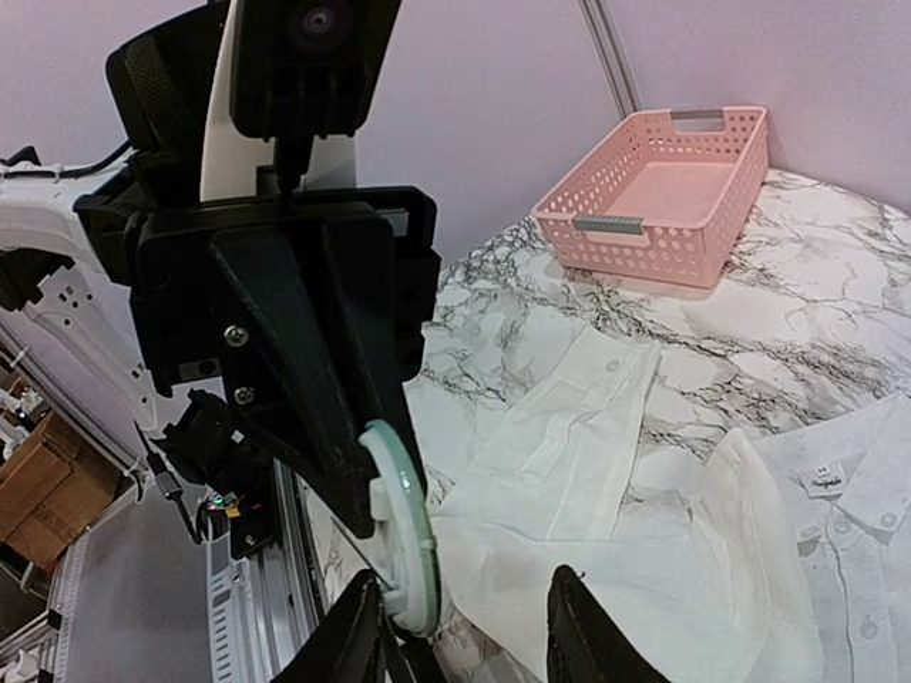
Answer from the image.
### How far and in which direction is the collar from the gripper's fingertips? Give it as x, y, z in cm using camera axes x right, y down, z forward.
(29.3, 1.5, 15.7)

